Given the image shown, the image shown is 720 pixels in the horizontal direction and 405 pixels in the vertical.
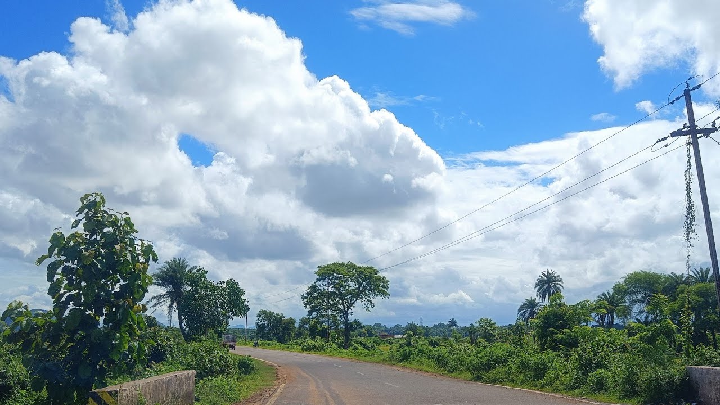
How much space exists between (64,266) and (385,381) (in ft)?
55.6

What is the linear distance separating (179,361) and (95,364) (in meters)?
17.0

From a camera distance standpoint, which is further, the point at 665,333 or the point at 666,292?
the point at 666,292

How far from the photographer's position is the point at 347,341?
64.0m

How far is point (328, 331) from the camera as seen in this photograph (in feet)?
217

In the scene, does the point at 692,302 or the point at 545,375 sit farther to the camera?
the point at 692,302

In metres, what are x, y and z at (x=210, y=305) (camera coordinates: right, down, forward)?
(-9.39, 6.47, 33.00)

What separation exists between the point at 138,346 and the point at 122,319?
21.2 inches

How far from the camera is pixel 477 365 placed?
23797mm

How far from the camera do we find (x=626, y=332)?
22172mm

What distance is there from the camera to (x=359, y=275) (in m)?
63.7

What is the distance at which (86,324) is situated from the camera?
639cm

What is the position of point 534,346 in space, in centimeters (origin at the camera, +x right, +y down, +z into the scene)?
(826, 682, 2500)

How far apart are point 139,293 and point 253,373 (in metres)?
20.5

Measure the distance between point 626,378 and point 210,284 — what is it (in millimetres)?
25089

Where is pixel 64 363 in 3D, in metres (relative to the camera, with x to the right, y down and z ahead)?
(-3.59, 1.95, 6.40)

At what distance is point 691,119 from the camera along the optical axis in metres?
14.8

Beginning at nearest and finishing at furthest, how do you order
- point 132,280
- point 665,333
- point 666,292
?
point 132,280, point 665,333, point 666,292

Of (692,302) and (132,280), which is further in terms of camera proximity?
(692,302)

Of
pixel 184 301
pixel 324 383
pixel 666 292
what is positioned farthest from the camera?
pixel 666 292

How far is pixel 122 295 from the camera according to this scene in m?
6.59

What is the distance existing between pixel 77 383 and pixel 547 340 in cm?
2319

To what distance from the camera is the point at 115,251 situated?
6520 mm
